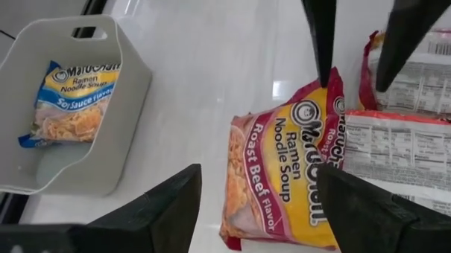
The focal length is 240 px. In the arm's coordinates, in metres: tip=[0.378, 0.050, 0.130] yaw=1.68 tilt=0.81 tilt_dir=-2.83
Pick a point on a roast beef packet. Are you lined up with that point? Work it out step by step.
Roast beef packet: at (283, 178)
Going straight down, the gripper lands at: (277, 205)
Error right in the image: about 0.006 m
Error up in the image: about 0.019 m
Image right, in the arm's axes = (cos(yaw), sin(yaw)) = (cos(1.68), sin(1.68)) = (-0.109, 0.994)
Image up, in the arm's axes = (-sin(yaw), cos(yaw)) = (-0.994, -0.109)
Move = error right * image right + error up * image up = 0.006 * (-0.109, 0.994) + 0.019 * (-0.994, -0.109) = (-0.020, 0.004) m
Target = tip + move = (0.378, 0.050) + (-0.020, 0.004) = (0.358, 0.054) m
Length of the move = sqrt((-0.020)^2 + 0.004^2) = 0.02040 m
Lined up (within 0.02 m)? 0.02040 >= 0.02, so no
